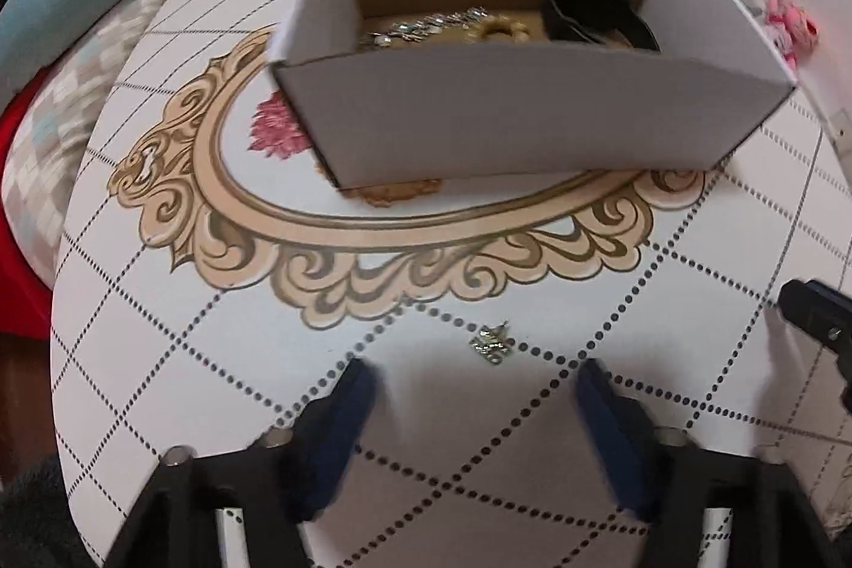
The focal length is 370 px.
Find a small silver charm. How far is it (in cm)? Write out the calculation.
Position in the image: (492, 343)
Opposite edges: (481, 355), (507, 329)
Apparent span = √((507 − 481)² + (355 − 329)²) = 37 px
Real span ≈ 1.3 cm
Depth = focal length × real span ÷ apparent span = 370 × 1.3 ÷ 37 = 13.0 cm
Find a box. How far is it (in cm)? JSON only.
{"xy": [531, 109], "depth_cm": 10.8}
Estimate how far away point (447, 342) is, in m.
0.129
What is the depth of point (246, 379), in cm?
12.0
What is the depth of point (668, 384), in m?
0.127
